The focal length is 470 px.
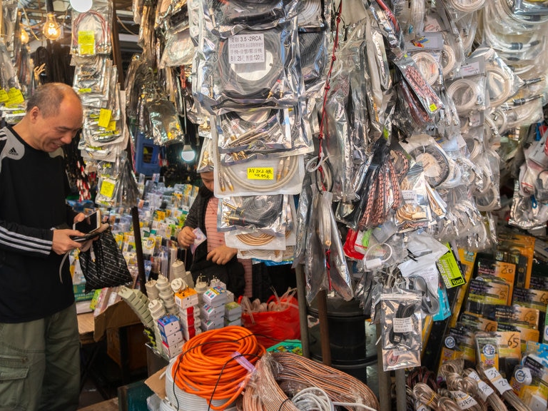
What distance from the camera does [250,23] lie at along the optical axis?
1260 mm

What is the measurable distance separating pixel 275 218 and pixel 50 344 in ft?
5.65

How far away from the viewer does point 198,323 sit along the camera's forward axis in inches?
80.9

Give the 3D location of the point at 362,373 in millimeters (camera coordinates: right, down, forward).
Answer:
(361, 681, 1866)

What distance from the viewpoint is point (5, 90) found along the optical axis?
332cm

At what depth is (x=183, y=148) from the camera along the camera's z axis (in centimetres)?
384

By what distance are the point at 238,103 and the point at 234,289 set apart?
1977 mm

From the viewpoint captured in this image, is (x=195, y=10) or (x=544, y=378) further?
(x=544, y=378)

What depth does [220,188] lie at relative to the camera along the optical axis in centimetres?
140

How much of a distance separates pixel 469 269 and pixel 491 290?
0.15 m

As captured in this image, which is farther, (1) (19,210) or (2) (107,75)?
(2) (107,75)

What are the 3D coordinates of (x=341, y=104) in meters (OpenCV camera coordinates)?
(0.19, -0.28, 1.30)

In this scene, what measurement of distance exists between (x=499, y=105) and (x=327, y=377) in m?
1.32

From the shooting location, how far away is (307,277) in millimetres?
1499

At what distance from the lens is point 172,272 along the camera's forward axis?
2.23m

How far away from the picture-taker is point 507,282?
2483 mm

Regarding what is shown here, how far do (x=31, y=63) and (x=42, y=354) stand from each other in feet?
7.11

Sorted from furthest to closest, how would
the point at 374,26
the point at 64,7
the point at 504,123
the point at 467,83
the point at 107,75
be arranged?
the point at 64,7, the point at 107,75, the point at 504,123, the point at 467,83, the point at 374,26

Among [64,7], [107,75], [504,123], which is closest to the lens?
[504,123]

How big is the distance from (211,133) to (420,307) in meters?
0.83

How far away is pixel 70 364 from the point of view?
2548mm

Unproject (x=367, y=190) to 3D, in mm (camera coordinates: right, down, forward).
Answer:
(272, -45, 1341)

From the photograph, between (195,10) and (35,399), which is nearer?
(195,10)
